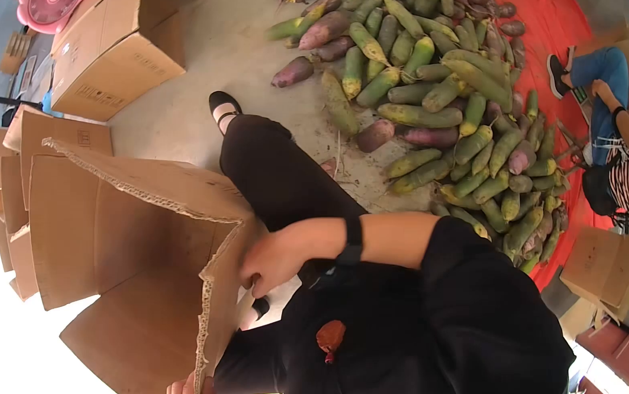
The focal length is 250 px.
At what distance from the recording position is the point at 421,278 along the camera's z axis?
0.257 meters

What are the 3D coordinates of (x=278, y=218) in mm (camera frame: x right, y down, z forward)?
(-57, 34, 388)

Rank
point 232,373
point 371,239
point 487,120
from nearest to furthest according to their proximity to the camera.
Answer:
point 371,239 → point 232,373 → point 487,120

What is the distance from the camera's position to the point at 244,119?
0.372 metres

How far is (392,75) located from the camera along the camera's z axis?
637 millimetres

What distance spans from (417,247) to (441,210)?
1.669 feet

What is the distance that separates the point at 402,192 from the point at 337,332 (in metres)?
0.557

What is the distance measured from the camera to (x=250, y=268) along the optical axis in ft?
1.001

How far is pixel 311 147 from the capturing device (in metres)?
0.735

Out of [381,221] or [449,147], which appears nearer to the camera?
[381,221]

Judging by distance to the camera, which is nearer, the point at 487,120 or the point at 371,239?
the point at 371,239

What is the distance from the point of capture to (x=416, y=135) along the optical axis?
2.233 feet

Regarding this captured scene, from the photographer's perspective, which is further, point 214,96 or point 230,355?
point 214,96

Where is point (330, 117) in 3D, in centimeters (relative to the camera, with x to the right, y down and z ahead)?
(4.8, -23.8, 72.3)

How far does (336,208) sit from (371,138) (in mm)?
354

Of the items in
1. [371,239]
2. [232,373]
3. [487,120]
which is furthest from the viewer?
[487,120]

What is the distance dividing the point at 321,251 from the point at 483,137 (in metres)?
0.619

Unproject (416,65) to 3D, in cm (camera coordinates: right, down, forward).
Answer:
(29.6, -38.0, 60.2)

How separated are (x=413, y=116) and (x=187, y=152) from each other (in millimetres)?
725

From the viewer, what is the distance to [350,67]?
649mm

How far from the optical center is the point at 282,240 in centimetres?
28.1

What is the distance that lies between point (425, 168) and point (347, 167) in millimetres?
235

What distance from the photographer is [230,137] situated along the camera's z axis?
1.189 feet
